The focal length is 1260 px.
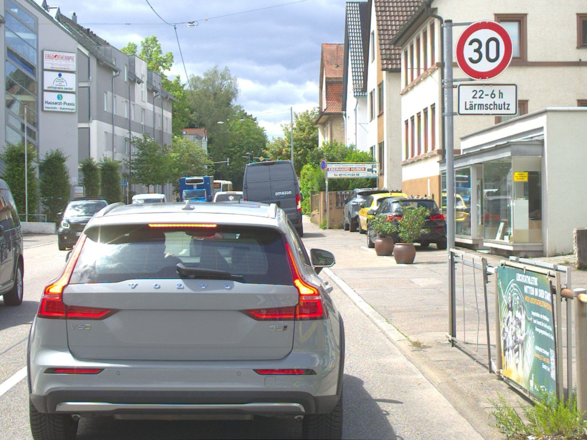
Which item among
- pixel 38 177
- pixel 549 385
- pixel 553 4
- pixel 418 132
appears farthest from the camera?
pixel 38 177

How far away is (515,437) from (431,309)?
9361 mm

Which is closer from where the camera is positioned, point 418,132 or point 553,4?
point 553,4

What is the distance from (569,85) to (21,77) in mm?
32403

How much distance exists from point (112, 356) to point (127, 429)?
0.49 meters

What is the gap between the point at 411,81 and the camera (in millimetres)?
57552

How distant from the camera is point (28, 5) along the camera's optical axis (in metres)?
64.6

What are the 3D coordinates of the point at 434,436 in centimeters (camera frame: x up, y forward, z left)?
(-140, 821, -92)

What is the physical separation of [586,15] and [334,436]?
3672cm

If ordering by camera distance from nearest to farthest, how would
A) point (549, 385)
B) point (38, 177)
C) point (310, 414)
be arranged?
point (310, 414), point (549, 385), point (38, 177)

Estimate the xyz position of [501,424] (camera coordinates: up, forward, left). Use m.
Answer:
(-1.21, 7.52, -1.24)

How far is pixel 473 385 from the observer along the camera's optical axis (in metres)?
10.1

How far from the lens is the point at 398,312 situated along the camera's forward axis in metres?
16.6

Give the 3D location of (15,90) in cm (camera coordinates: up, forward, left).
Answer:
(663, 6416, 1427)

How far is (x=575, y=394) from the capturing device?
7.87 meters

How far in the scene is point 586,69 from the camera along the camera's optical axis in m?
41.8

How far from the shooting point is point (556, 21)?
1644 inches

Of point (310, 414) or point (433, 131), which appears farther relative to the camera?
point (433, 131)

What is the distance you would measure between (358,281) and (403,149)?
1390 inches

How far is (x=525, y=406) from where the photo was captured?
29.7 feet

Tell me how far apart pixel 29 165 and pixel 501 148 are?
31.7 m

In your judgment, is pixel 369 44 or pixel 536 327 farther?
pixel 369 44

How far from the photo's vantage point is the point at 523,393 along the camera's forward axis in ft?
31.4
